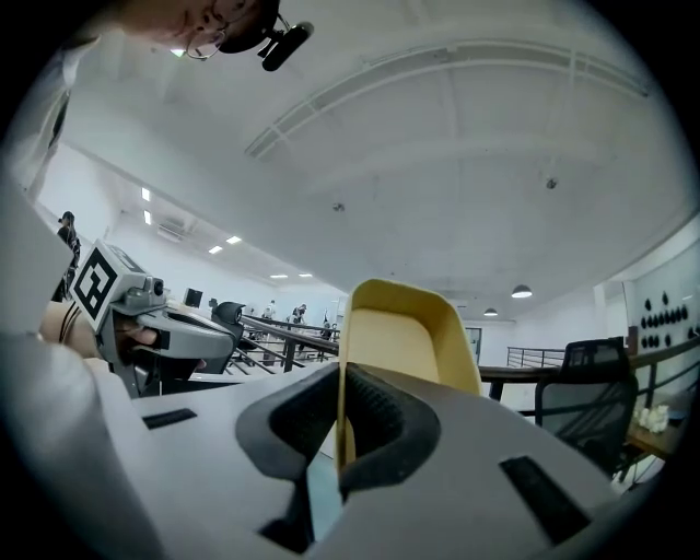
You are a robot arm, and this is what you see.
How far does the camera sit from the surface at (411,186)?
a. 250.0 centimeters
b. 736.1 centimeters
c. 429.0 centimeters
a
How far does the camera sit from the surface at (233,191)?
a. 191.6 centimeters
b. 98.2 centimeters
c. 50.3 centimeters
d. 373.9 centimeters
a
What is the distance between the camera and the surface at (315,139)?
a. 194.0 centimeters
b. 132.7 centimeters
a
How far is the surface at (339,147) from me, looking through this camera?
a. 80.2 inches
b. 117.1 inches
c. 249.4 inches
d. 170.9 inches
a
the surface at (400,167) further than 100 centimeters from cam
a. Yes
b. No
a
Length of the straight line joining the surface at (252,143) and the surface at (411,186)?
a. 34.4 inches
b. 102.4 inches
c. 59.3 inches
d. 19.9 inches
b
